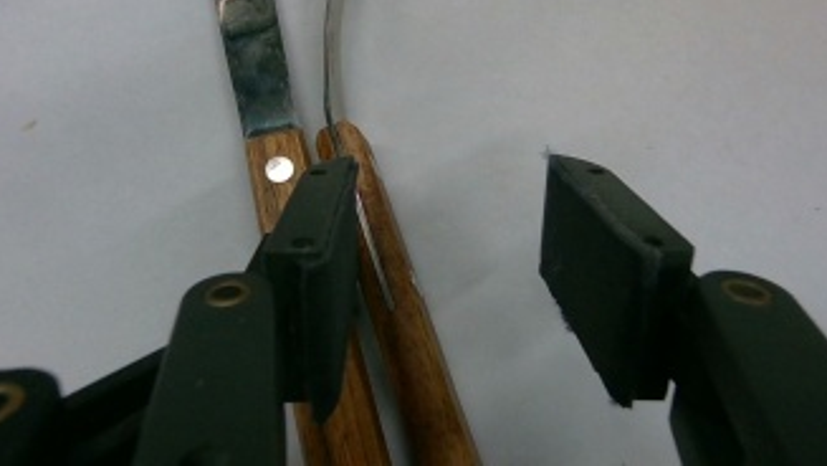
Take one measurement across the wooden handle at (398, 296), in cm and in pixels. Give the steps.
Physical size ≈ 1.1 cm
Opposite edges: (366, 307), (416, 290)
Size in the image = √((416 − 366)² + (307 − 290)²) = 53 px
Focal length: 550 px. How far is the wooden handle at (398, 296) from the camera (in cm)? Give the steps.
Distance = focal length × physical size / size in the image = 550 × 1.1 / 53 = 11.4 cm
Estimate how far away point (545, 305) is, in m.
0.12
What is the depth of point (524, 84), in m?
0.14
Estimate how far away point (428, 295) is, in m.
0.12
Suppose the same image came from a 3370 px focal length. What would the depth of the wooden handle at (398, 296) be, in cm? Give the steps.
Distance = focal length × physical size / size in the image = 3370 × 1.1 / 53 = 69.9 cm
